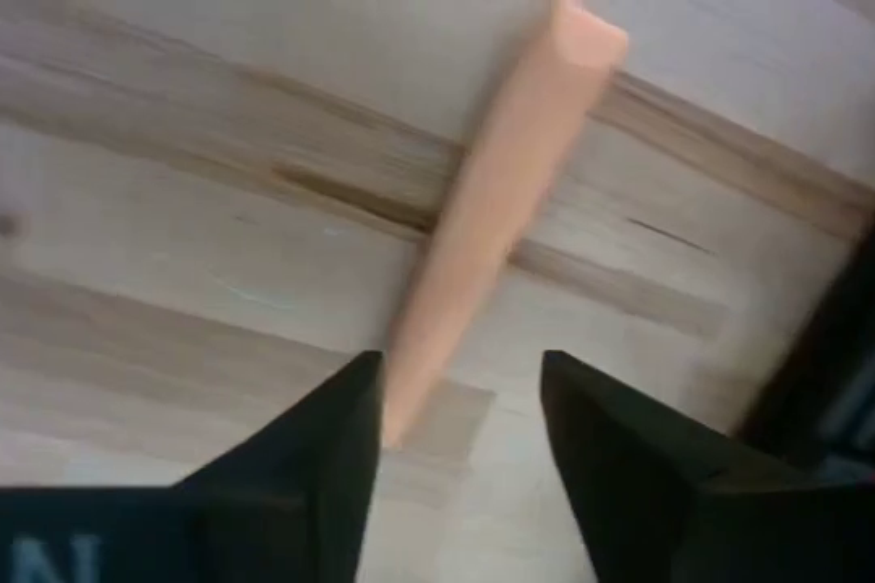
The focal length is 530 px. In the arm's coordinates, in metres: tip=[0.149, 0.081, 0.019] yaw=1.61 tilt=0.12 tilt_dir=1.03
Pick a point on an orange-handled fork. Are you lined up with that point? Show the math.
Orange-handled fork: pixel (475, 211)
Where the gripper would land: (452, 307)
Error right in the picture ≈ 0.005 m
Error up in the picture ≈ 0.025 m
Picture right, in the arm's axes = (cos(yaw), sin(yaw)) = (cos(1.61), sin(1.61)) = (-0.039, 0.999)
Picture up, in the arm's axes = (-sin(yaw), cos(yaw)) = (-0.999, -0.039)
Move = error right × picture right + error up × picture up = 0.005 × (-0.039, 0.999) + 0.025 × (-0.999, -0.039) = (-0.025, 0.004) m
Goal = tip + move = (0.149, 0.081) + (-0.025, 0.004) = (0.124, 0.085) m
Length of the move = √((-0.025)² + 0.004²) = 0.025 m
Lined up (within 0.02 m)? 0.025 ≥ 0.02, so no
